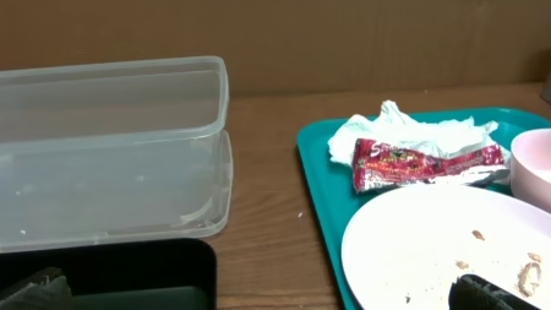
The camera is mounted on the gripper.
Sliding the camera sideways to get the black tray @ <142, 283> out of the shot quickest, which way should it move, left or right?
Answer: right
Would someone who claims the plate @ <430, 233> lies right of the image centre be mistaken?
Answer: no
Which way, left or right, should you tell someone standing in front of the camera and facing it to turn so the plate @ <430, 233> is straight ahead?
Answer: left
